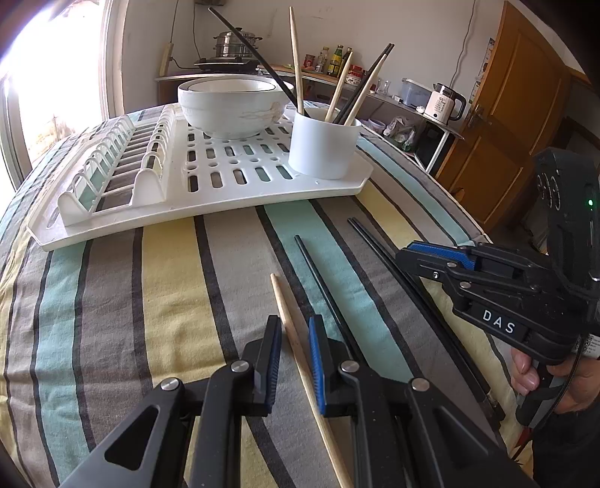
In the real scene, the point at (353, 103) and the point at (320, 177) are separated by 9.8 cm, point to point.
From the viewpoint of this photo, the point at (320, 177) is 22.0 cm away.
From where the picture was taken, the point at (353, 103) is about 20.2 cm away.
In this photo, of the point at (380, 383) and the point at (327, 216), the one closer to the camera is the point at (380, 383).
Going straight from the point at (327, 216) to the point at (380, 383) covers 15.7 cm.
The point at (191, 110) lies at roughly 20.6 cm from the camera.
In this image, the point at (380, 178) is behind the point at (281, 180) by roughly 7.2 cm.
